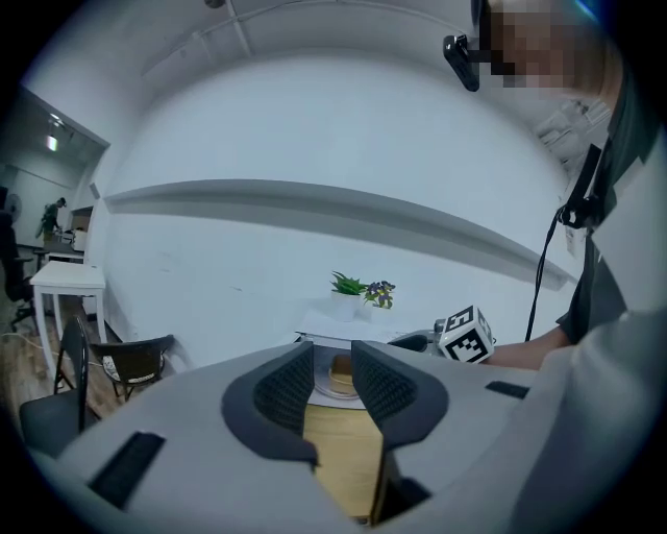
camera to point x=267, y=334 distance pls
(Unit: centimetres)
about 70.0 cm

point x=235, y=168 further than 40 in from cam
no

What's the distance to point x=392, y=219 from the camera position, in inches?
about 28.7 in

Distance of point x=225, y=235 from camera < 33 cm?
no

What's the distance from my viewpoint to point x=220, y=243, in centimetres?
about 71.8 cm

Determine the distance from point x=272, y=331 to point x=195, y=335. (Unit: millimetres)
about 519 mm

